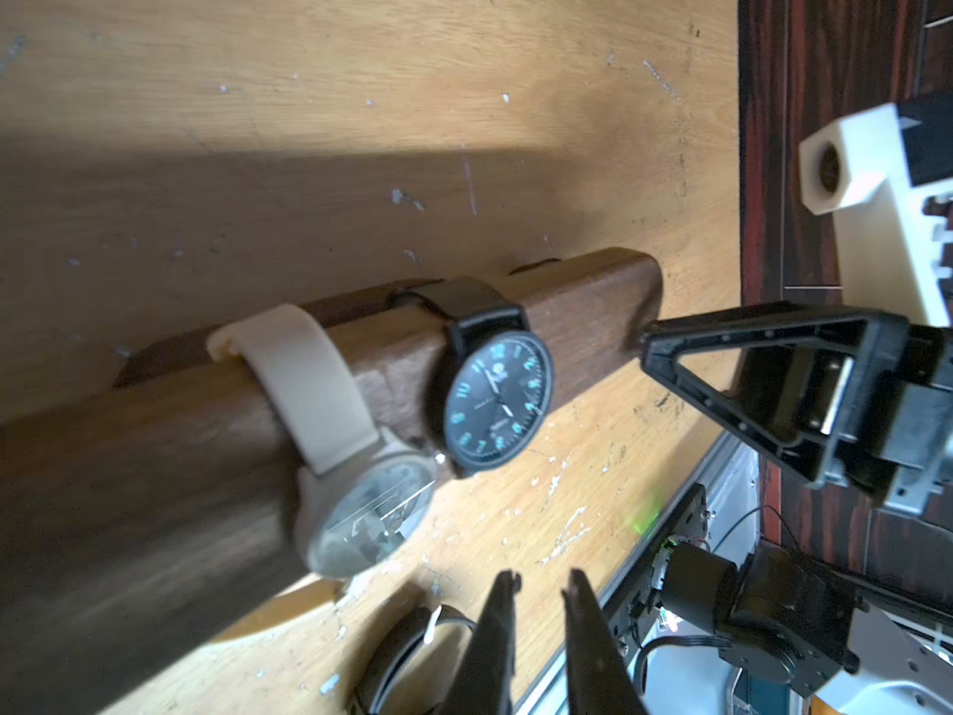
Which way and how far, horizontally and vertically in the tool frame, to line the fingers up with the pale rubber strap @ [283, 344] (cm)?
Left by 4.9 cm; up by 5.5 cm.
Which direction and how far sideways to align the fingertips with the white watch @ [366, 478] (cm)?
Left by 3.5 cm.
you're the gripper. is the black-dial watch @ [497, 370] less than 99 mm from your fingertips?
Yep.
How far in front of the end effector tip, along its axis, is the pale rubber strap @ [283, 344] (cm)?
1.0 cm.
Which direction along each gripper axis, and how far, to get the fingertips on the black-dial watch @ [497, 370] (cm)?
Left by 0.9 cm; up by 3.8 cm; forward by 3.2 cm.
